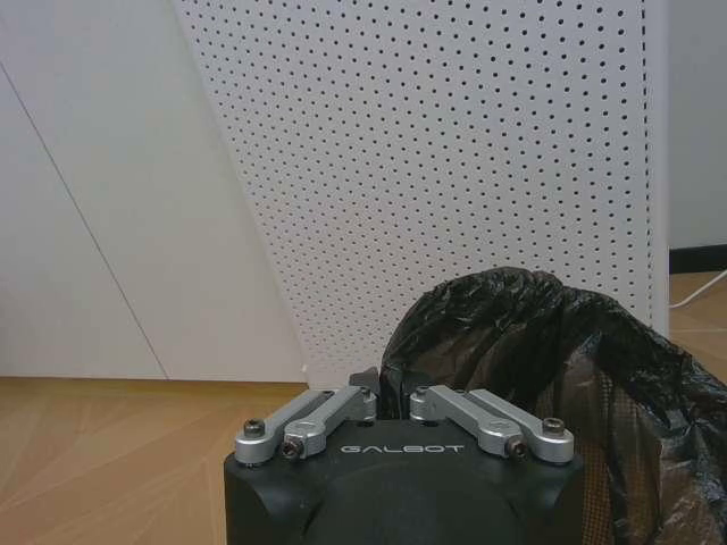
How far into the scene is the tall white perforated appliance at (x=454, y=136), counting from the camera? No need to be exact. Reply in plain English. The tall white perforated appliance at (x=454, y=136) has a depth from the camera of 514 mm.
From where this photo was taken, how far away is the surface at (x=583, y=35)? No need to be exact. Reply in plain English. The distance between the lens and the surface at (x=583, y=35) is 431 mm.
Where along the depth axis is the surface at (x=185, y=152), counting from the camera? No need to be exact. Reply in plain English. The camera's distance to the surface at (x=185, y=152) comes out to 704 mm.
Of the surface at (x=613, y=112) and the surface at (x=34, y=458), which has the smaller depth? Reply in plain English. When the surface at (x=613, y=112) and the surface at (x=34, y=458) are compared by distance to the camera, the closer is the surface at (x=613, y=112).
Measure the straight-line distance from the surface at (x=185, y=152) to the tall white perforated appliance at (x=454, y=136). No need to be exact. Reply in plain English. The distance separating the surface at (x=185, y=152) and the tall white perforated appliance at (x=454, y=136) is roughly 433 mm.
What is the Euclidean distance between the surface at (x=326, y=182) and the surface at (x=583, y=35)? No need to be exact. Reply in plain English. The actual distance between the surface at (x=326, y=182) and the surface at (x=583, y=35) is close to 329 mm.
Estimate the distance between the camera and the surface at (x=226, y=399). No need to be exact. Reply in plain English. Relative to the camera, the surface at (x=226, y=399) sits at a depth of 1006 mm.
How far back from the lens is the surface at (x=326, y=182)? No need to be exact. Reply in plain English. The surface at (x=326, y=182) lies at roughly 596 mm from the camera.
